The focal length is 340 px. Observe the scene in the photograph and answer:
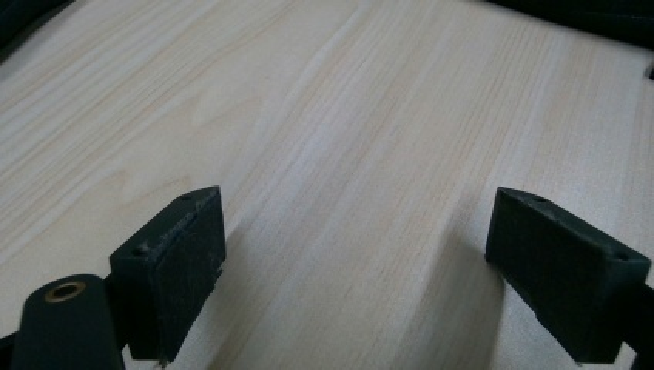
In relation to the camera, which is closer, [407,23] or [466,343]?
[466,343]

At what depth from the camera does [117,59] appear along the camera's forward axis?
0.472 feet

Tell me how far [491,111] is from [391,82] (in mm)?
41

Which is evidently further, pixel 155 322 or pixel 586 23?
pixel 586 23

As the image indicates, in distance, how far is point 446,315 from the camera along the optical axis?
0.319 ft

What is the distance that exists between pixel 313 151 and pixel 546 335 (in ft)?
0.30

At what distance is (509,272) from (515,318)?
0.90 inches

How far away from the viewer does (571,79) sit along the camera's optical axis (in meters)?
0.14

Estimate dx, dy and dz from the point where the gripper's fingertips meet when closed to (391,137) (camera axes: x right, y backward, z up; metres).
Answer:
(0.014, -0.012, 0.025)

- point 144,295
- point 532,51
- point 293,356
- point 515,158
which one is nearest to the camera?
point 144,295

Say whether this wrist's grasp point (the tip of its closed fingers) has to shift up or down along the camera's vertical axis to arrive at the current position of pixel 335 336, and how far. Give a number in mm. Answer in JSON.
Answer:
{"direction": "down", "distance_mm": 36}

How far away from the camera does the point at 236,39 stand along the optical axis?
0.15 metres

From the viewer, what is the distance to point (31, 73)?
139 millimetres

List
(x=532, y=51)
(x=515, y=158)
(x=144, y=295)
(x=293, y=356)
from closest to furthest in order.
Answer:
(x=144, y=295), (x=293, y=356), (x=515, y=158), (x=532, y=51)

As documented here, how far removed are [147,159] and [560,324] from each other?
0.13 metres

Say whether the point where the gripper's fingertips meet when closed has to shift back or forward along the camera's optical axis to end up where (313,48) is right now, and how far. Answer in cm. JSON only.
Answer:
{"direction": "forward", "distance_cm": 3.4}

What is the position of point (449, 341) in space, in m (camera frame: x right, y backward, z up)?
(0.035, -0.094, -0.044)

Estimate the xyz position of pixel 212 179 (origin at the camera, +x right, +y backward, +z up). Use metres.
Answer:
(-0.040, -0.117, 0.002)

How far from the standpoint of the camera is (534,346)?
0.09 m

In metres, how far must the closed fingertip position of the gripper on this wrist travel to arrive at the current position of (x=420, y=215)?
0.02

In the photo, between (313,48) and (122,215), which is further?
(313,48)

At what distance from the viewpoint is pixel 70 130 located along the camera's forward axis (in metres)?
0.13

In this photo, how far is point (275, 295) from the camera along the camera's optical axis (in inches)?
3.93

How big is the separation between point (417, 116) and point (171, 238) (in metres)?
0.10

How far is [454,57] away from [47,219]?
166 millimetres

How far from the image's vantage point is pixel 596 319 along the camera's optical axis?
6.2 cm

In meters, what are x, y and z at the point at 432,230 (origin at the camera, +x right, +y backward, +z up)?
(0.034, -0.109, -0.015)
